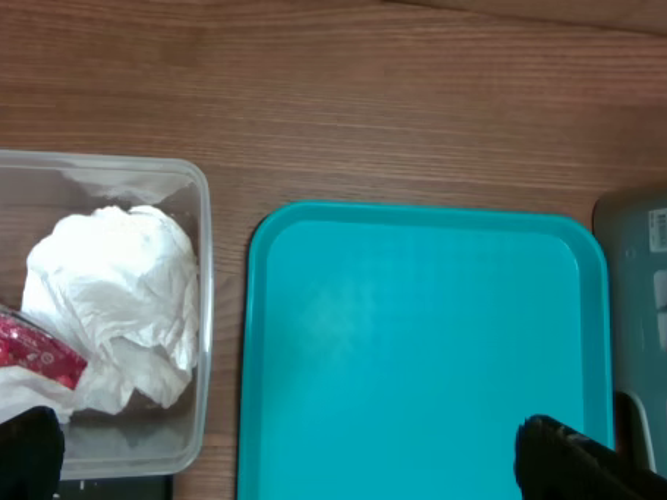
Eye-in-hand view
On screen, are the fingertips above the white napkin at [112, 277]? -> no
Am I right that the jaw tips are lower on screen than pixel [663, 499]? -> no
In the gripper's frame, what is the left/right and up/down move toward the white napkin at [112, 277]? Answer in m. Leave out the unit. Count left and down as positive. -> (+0.13, +0.09)
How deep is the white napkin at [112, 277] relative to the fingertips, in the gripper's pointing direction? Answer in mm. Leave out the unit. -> 236
